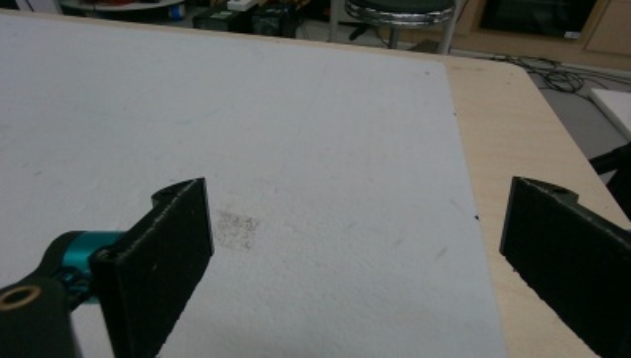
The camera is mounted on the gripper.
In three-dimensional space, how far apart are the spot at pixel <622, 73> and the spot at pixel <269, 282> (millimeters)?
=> 2710 millimeters.
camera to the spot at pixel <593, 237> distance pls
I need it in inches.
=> 2.7 inches.
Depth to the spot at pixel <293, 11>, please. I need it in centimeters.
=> 183.4 centimeters.
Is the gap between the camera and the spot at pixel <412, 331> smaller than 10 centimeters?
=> No.
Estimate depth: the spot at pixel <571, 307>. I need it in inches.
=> 3.0 inches.
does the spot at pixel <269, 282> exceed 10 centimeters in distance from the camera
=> Yes.
